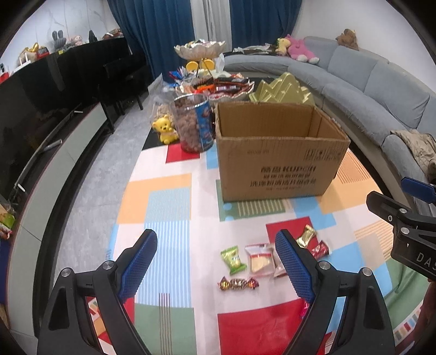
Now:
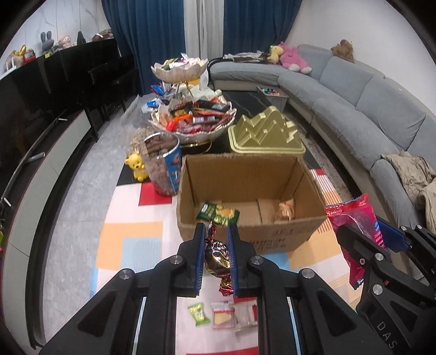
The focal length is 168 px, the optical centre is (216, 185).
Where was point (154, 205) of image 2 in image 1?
[182, 161]
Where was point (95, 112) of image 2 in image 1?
[110, 108]
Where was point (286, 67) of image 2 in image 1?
[294, 58]
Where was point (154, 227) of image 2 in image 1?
[182, 179]
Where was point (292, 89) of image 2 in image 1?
[302, 77]
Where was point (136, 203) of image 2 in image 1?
[163, 161]
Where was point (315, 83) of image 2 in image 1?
[323, 72]
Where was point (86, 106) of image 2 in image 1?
[101, 100]
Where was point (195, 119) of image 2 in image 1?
[218, 88]
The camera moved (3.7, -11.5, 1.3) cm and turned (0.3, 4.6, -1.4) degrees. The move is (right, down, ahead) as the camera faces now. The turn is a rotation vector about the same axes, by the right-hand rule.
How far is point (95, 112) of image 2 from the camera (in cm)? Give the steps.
In image 1: (110, 108)
Lens distortion: too large to triangulate
Depth ≈ 137.8 cm
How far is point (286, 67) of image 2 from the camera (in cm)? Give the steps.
In image 1: (294, 58)
Lens distortion: too large to triangulate
Depth ≈ 163.2 cm
